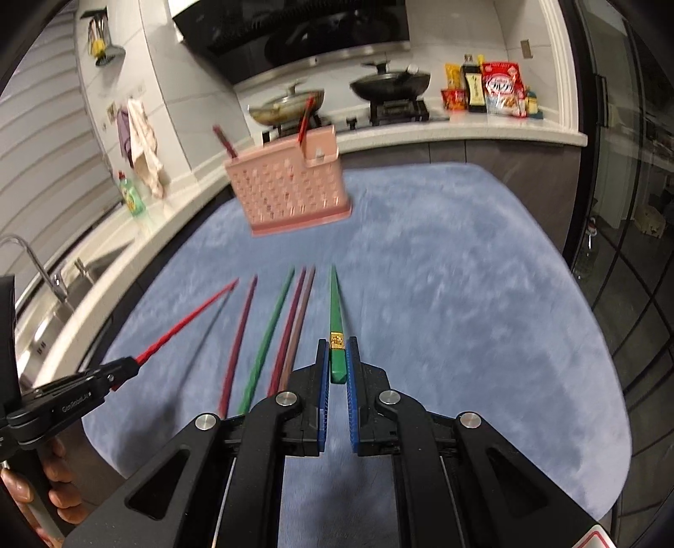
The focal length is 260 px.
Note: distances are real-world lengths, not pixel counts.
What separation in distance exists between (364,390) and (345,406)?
0.436 ft

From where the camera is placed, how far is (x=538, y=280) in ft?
0.768

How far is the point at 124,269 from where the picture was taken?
1.357 feet

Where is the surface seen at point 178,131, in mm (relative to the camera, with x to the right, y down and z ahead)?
(-588, -558, 704)

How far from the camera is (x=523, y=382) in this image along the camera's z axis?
0.165m

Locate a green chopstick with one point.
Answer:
(335, 307)

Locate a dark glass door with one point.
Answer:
(632, 210)

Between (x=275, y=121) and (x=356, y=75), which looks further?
(x=356, y=75)

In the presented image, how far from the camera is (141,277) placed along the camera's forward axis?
47.0 centimetres

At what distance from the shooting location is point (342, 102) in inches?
42.40

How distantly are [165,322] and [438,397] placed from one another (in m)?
0.375

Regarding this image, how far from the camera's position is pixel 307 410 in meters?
0.073

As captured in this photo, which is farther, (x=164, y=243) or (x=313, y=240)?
(x=164, y=243)

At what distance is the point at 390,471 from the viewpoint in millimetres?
148

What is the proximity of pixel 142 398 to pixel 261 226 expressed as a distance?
342 millimetres

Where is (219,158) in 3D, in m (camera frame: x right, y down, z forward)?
(-0.511, -0.534, 0.945)

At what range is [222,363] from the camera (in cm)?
25.4

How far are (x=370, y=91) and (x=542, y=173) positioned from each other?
682 millimetres
